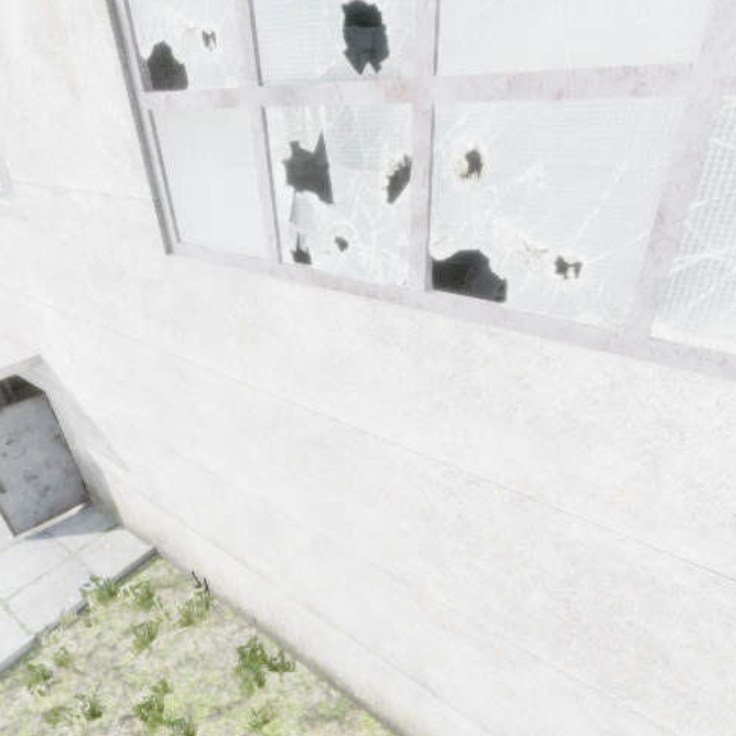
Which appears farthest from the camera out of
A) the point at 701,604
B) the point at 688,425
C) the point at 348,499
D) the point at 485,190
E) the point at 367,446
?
the point at 485,190

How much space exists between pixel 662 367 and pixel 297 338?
217 cm

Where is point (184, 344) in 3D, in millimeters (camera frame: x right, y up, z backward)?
(-1626, 200, -4280)

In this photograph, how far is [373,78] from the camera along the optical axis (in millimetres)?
19396

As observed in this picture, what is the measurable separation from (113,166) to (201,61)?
1205cm

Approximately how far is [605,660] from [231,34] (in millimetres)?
16588

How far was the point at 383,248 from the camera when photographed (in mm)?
18350

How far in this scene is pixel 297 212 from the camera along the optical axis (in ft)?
58.7

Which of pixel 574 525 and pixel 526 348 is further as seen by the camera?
pixel 574 525

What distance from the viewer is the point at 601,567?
8.80 ft

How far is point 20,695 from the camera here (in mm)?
5480

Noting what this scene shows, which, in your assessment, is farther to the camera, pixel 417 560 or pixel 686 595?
pixel 417 560

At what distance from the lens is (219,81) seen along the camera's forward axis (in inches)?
555

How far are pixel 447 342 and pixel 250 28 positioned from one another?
1980 mm

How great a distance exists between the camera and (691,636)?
2527mm

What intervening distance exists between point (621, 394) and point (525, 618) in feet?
5.98

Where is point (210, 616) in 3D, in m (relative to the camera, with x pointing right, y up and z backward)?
(-2.13, -3.37, -6.36)

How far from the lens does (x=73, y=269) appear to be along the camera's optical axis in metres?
4.94

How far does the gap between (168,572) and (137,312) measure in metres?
4.39

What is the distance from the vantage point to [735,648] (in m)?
2.41

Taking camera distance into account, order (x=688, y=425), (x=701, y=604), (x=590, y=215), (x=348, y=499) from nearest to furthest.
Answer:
(x=688, y=425) → (x=701, y=604) → (x=348, y=499) → (x=590, y=215)

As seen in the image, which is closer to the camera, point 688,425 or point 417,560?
point 688,425

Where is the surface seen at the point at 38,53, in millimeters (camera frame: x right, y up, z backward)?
(-2508, 2376, -3769)
